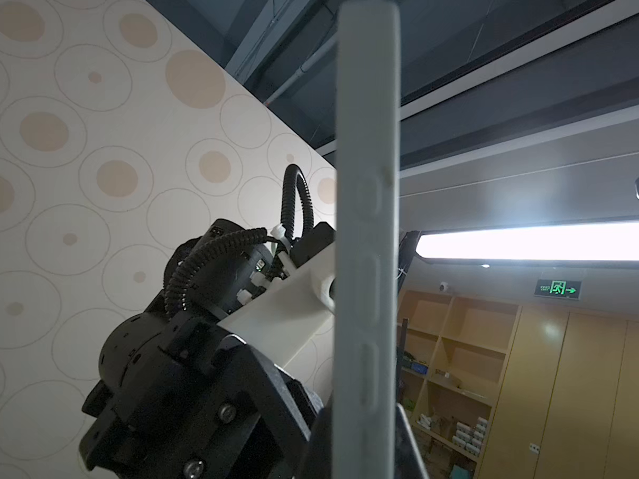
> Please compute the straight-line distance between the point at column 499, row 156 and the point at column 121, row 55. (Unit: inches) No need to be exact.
82
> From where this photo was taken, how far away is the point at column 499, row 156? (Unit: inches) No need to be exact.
82
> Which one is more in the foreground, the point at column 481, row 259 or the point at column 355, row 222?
point at column 355, row 222
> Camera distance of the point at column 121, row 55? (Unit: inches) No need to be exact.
25
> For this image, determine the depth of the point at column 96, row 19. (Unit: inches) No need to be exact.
24
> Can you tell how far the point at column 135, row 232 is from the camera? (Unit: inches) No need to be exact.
25
